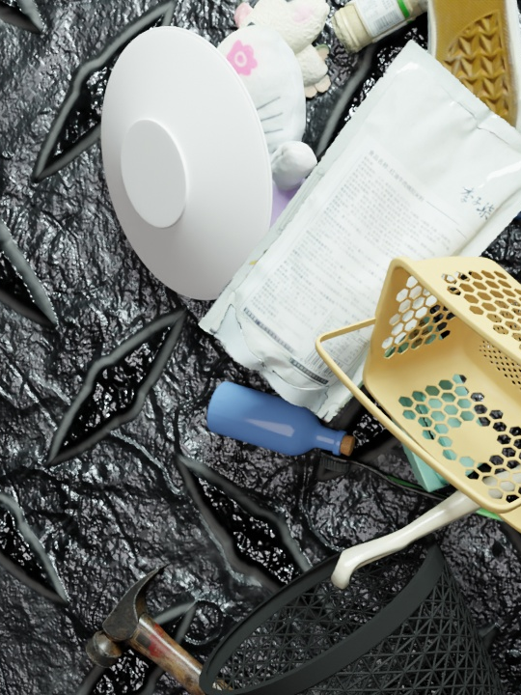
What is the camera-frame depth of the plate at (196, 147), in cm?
74.6
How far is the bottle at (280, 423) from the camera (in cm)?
78.8
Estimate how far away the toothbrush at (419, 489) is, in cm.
77.7
